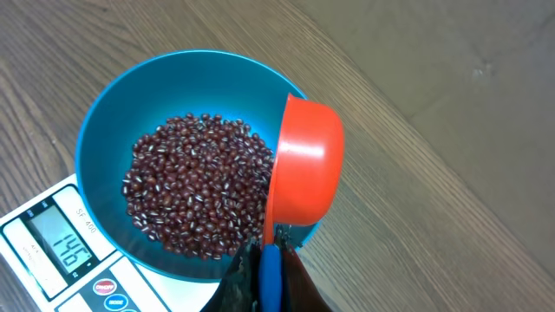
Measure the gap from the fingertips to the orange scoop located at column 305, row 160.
From the fingertips, the distance to the orange scoop located at column 305, row 160 comes to 38 mm.

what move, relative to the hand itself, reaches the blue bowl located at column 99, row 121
In gripper coordinates, the offset from the fingertips to the blue bowl located at column 99, row 121 is 116 mm left, 15 mm up and 103 mm forward.

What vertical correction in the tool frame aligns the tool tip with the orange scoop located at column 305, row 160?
The gripper's vertical error to the orange scoop located at column 305, row 160, expressed in its own frame, is 23 mm up.

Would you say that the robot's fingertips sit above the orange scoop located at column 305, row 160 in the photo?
Nope.

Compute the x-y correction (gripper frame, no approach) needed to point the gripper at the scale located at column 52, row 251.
The in-plane displacement from the gripper axis to the scale located at column 52, row 251 amounts to 170 mm left and 84 mm down.

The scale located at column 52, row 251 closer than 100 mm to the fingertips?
nope

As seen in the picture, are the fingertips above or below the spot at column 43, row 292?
In the picture, the fingertips are above the spot at column 43, row 292.

